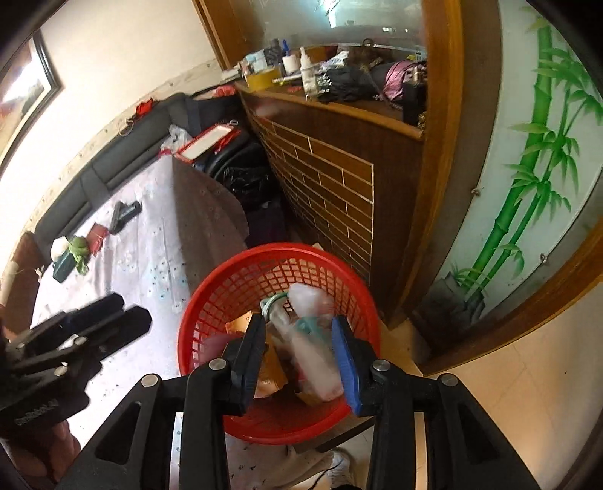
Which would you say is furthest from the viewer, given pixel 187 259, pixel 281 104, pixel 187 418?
pixel 281 104

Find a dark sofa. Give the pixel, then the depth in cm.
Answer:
[113, 166], 110.4 cm

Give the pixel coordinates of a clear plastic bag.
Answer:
(313,347)

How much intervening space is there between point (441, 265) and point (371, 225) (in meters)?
0.244

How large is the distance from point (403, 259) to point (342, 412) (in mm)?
429

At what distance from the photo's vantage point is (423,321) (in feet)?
2.604

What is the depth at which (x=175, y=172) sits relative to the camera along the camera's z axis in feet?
1.862

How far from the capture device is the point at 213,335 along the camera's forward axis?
253mm

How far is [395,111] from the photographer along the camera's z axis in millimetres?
290

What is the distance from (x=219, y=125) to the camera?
3.582ft

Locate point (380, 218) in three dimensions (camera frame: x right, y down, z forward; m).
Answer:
(0.188, -0.096, 0.494)

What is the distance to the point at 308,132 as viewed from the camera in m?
0.496

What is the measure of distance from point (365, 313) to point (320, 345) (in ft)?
0.188

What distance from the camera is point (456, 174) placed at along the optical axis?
269 millimetres

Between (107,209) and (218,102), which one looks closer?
(107,209)

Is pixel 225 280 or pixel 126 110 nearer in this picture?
pixel 225 280

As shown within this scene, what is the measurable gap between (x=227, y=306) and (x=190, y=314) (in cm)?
5.2

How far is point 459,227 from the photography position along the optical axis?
16.79 inches

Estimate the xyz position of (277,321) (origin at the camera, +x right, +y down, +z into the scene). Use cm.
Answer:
(-2.5, 7.8, 28.8)
